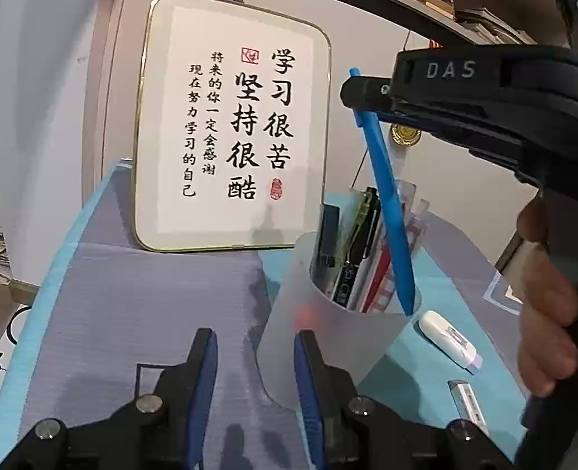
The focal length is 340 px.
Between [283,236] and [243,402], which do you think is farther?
[283,236]

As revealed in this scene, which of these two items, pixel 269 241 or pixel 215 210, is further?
pixel 269 241

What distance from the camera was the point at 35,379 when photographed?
0.483 feet

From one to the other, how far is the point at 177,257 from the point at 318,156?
0.18m

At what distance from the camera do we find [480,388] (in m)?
0.26

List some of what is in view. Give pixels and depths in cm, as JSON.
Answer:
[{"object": "blue pen", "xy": [389, 212], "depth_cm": 16.7}, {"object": "framed sign", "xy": [234, 124], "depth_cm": 29.7}, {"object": "table", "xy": [125, 291], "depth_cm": 23.2}, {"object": "white eraser", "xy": [448, 338], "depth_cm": 28.2}, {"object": "frosted cup", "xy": [354, 343], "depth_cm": 16.2}]

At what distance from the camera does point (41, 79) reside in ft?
1.46

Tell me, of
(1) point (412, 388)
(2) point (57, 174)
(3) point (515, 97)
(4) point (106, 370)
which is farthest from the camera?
(2) point (57, 174)

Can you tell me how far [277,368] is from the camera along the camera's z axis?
0.630 ft

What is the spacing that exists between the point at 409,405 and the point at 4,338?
2.892 ft

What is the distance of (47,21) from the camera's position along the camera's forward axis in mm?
388

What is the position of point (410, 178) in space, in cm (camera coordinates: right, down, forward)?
(26.9, -12.6, 71.3)

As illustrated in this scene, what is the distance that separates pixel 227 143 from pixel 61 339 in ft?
0.70

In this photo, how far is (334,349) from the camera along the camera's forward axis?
0.537ft

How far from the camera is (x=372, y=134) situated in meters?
0.17

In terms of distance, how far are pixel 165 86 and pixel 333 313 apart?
0.751 feet

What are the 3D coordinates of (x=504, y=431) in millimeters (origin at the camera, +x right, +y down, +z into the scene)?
(194, 166, 219)

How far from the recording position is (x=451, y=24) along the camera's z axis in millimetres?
549
